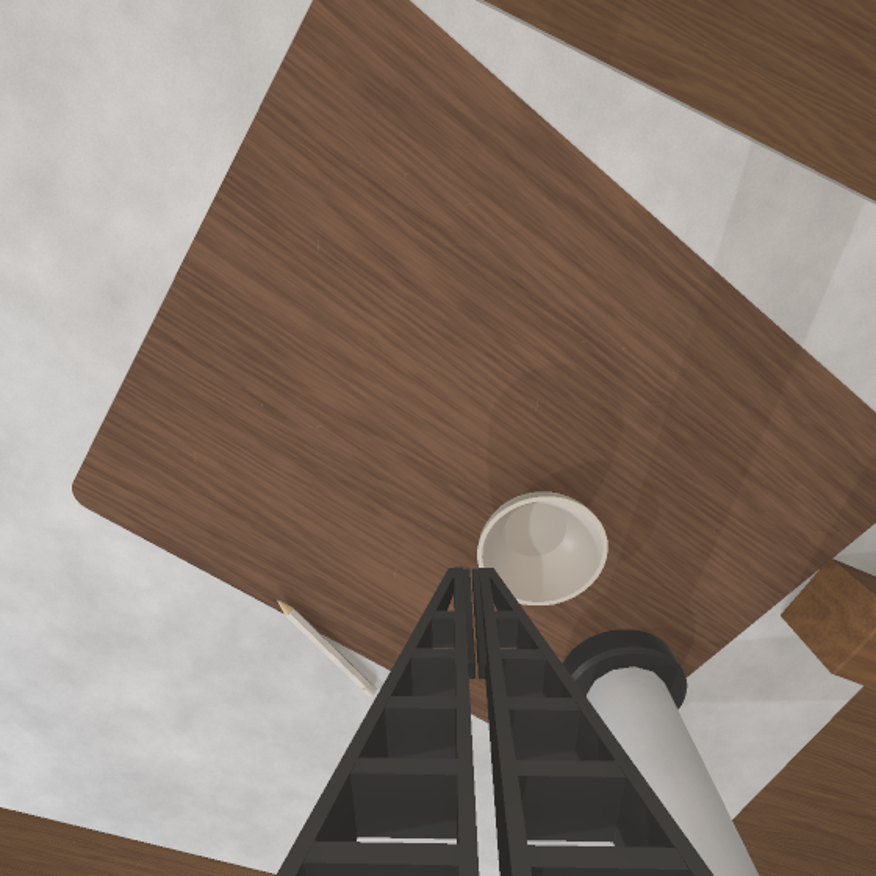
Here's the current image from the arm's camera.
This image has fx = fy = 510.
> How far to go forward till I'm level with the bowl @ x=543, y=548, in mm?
That'd be 188 mm.
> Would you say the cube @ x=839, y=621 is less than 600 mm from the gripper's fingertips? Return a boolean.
true
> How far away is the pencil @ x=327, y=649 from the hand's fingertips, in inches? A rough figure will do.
I estimate 11 in.
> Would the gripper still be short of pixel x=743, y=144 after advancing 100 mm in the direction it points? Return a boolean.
true
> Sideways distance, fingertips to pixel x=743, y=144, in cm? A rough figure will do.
About 14 cm right.
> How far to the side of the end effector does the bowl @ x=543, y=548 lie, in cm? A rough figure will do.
Probably 6 cm right.
